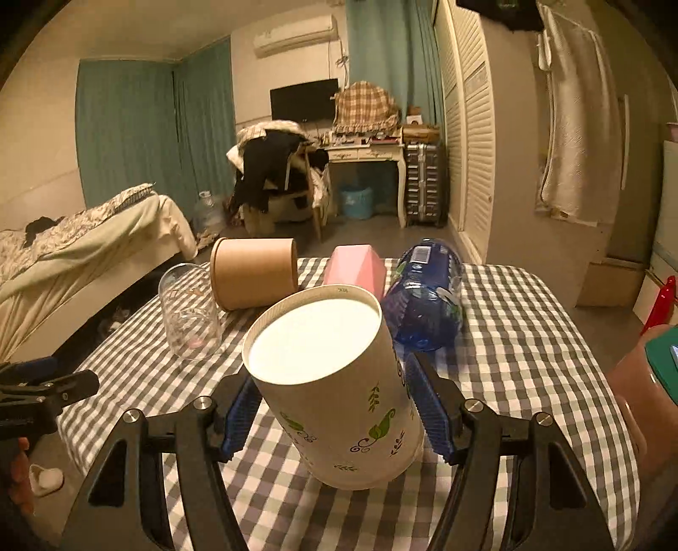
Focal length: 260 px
Work out how far the spot at pixel (298, 202) is from the camera's viewpoint.
[A] 1.05 m
[B] 4.79 m
[C] 2.24 m
C
I want the depth gap: how far behind the spot at pixel (216, 377) is the spot at pixel (342, 108)?
[A] 1.83 m
[B] 0.85 m
[C] 0.40 m
A
Depth-wise, which is further back, the spot at pixel (156, 291) or the spot at pixel (328, 504)?
[A] the spot at pixel (156, 291)
[B] the spot at pixel (328, 504)
A
Now find how far the spot at pixel (342, 108) is from the spot at pixel (328, 504).
[A] 1.53 m
[B] 2.62 m
B
0.6 m: is the spot at pixel (463, 82) farther than that from the camera?
[A] No
[B] Yes
B
The spot at pixel (241, 183) is how far from the camera?
[A] 1.54 m
[B] 0.93 m
A
how far the spot at pixel (241, 183) from the spot at pixel (156, 291)
[A] 4.38 m
[B] 1.99 m
[C] 9.60 m
[D] 0.91 m
D
